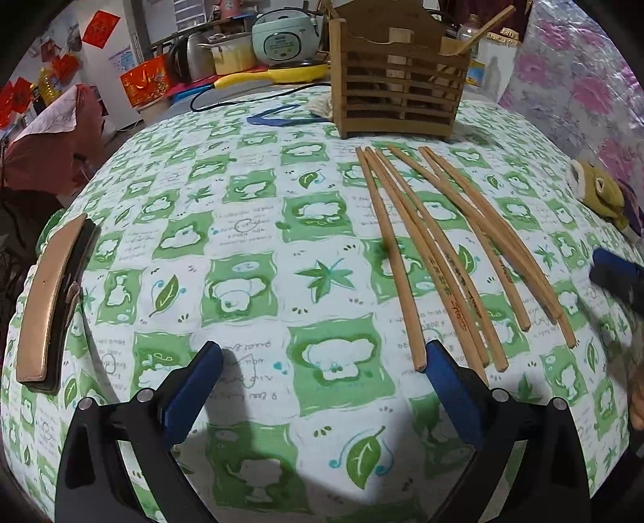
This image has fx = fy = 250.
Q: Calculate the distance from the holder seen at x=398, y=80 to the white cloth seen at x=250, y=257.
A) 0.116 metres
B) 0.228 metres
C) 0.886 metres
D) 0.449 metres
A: B) 0.228 metres
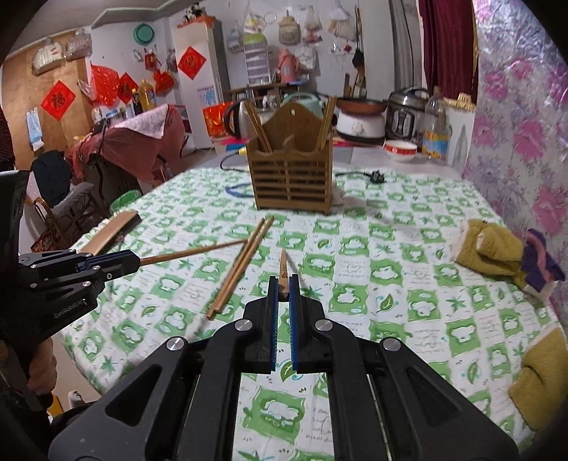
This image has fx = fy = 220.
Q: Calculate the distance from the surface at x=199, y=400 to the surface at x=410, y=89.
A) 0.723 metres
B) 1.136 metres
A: B) 1.136 metres
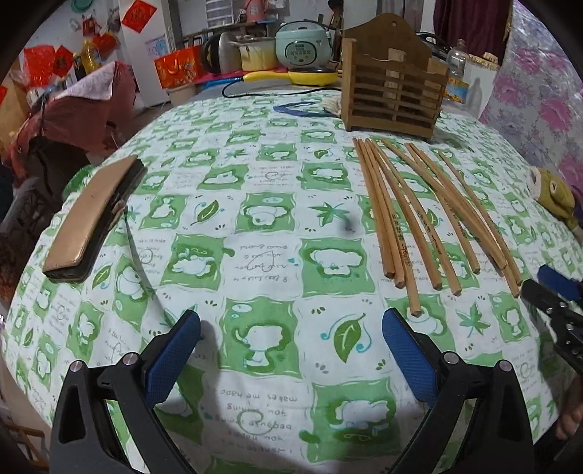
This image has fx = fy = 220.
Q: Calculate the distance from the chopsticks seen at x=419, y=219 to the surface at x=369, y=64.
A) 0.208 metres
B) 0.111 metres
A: A) 0.208 metres
